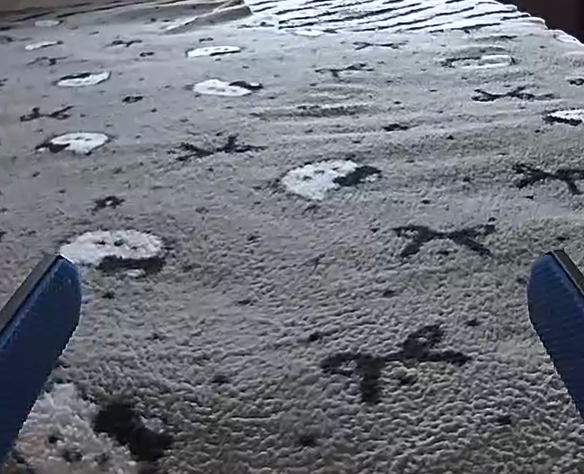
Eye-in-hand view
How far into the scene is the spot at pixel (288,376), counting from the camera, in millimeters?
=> 324 mm.
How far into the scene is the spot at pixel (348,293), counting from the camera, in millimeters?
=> 389 mm.
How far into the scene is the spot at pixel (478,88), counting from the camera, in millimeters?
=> 709 mm.
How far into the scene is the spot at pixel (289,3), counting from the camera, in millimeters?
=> 1301 mm.
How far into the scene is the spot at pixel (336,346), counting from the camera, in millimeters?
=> 345 mm.
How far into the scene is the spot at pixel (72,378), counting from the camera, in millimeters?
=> 322 mm.
